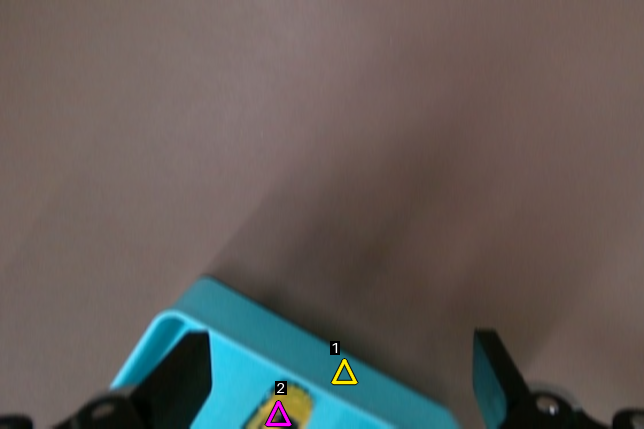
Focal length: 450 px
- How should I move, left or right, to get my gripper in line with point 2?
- Going by the photo, left.
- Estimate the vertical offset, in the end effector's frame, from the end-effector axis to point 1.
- Offset is 6 in down.
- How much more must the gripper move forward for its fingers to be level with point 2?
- 10 in ahead.
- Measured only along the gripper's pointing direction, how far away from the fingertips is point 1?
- It's 9 in.
